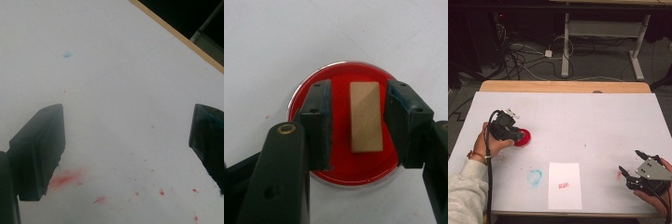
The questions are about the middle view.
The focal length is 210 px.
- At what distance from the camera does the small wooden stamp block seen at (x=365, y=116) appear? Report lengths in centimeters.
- Around 10.0cm.
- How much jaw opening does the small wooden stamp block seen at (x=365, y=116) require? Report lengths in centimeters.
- Around 1.4cm.
